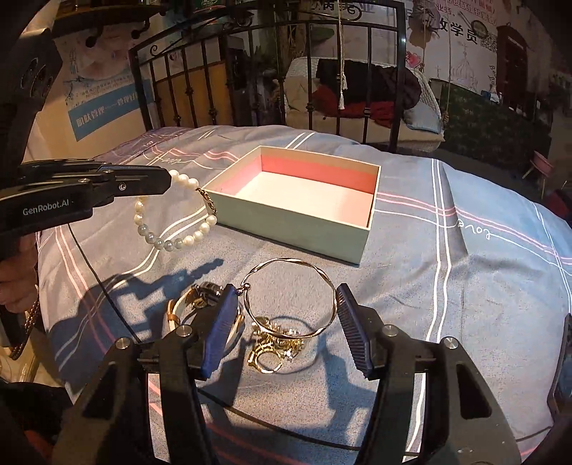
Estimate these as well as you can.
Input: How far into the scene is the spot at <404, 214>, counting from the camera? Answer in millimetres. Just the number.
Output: 272
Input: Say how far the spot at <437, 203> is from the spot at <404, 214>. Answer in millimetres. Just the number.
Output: 82
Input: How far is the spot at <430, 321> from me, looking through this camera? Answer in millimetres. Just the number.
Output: 150
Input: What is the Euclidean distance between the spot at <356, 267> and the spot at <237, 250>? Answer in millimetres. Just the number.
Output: 126
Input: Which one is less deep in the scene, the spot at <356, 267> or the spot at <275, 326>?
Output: spot at <275, 326>
